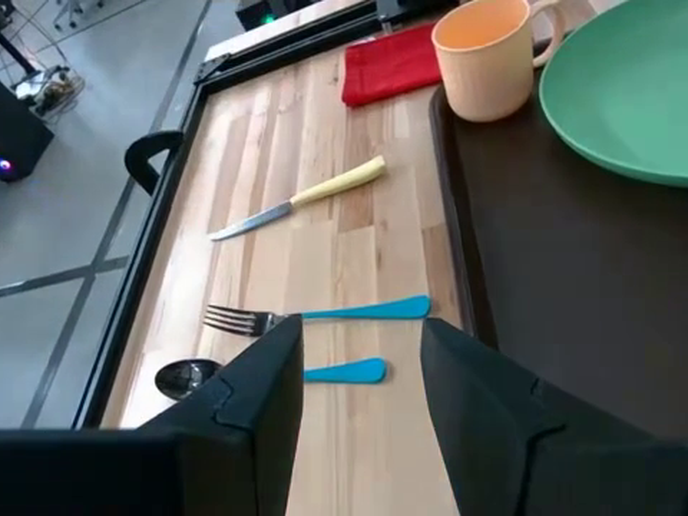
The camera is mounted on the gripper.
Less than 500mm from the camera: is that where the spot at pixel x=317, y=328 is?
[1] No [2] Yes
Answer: [2]
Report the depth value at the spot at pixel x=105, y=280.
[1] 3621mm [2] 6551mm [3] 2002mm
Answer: [3]
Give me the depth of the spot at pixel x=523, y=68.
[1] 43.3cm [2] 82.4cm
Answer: [1]
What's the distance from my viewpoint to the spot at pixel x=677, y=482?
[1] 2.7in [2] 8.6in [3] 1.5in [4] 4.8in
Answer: [3]
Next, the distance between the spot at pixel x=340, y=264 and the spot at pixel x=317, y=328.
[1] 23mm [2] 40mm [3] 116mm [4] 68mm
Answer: [4]
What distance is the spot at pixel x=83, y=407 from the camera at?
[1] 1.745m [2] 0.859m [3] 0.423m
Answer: [3]
